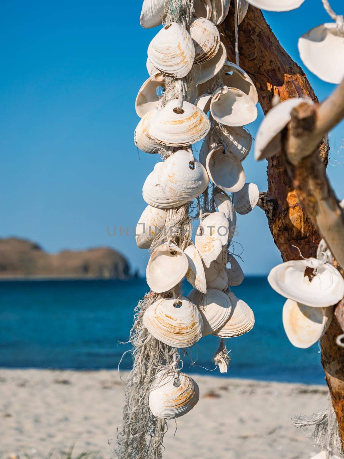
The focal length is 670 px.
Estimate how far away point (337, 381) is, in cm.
107.1
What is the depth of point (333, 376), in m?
1.080
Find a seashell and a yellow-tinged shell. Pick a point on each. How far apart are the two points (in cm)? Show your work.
Seashell: pixel (275, 128), depth ~ 67.7 cm
Yellow-tinged shell: pixel (173, 396), depth ~ 105.0 cm
Offset across the image ~ 37.9 cm
Depth offset = 105.0 - 67.7 = 37.3 cm
Total distance = sqrt(offset across the image**2 + depth offset**2) = sqrt(37.9**2 + 37.3**2) = 53.2 cm
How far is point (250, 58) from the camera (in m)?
1.167
